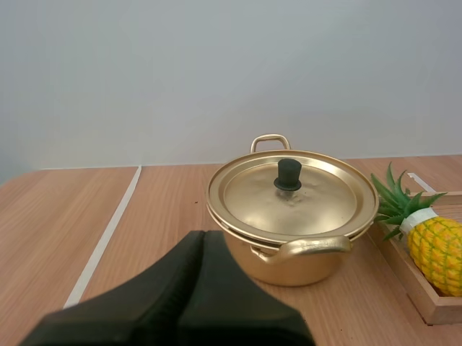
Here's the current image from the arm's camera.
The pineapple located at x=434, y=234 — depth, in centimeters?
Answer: 24.2 cm
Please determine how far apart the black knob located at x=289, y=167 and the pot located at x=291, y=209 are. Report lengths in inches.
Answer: 1.6 in
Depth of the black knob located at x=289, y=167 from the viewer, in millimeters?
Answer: 272 mm
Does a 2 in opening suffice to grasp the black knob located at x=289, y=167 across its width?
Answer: Yep
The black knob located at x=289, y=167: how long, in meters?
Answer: 0.031 m
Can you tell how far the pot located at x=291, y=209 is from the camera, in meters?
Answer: 0.257 m
